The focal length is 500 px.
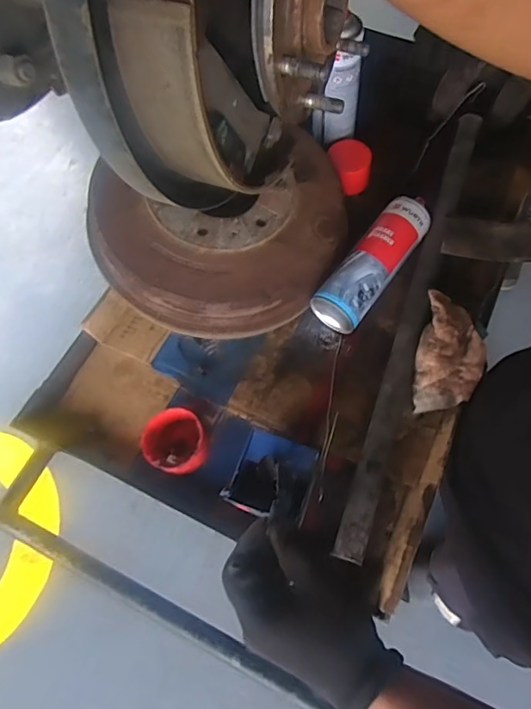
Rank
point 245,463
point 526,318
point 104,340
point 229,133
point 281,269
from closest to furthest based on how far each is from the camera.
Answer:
1. point 229,133
2. point 245,463
3. point 281,269
4. point 104,340
5. point 526,318

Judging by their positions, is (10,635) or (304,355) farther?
(10,635)

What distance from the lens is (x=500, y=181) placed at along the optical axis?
2.310ft

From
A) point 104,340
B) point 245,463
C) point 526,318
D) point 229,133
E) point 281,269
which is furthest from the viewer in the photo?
point 526,318

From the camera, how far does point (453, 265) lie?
0.648m

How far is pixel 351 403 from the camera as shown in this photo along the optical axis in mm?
607

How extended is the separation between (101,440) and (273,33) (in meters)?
0.494

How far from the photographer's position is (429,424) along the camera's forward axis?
58.1 centimetres

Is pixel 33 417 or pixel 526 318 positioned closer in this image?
pixel 33 417

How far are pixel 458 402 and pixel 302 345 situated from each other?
0.681ft

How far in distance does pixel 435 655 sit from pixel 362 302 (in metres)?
0.973

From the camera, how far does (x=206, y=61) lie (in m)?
0.320

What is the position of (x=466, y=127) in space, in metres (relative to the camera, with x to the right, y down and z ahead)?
(0.303, -0.341, 0.689)

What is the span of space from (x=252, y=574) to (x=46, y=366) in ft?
5.158

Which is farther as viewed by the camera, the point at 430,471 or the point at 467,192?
the point at 467,192

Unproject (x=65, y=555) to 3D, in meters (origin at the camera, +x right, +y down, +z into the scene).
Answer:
(-0.211, 0.212, 0.602)

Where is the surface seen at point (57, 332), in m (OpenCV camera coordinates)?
(-0.713, -0.096, 1.867)

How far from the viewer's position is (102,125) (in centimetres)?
30.2

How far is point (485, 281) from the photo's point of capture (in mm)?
630

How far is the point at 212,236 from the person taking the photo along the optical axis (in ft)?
1.964

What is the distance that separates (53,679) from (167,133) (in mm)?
1539

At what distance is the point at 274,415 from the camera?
618 millimetres

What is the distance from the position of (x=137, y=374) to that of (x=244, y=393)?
14.5 cm
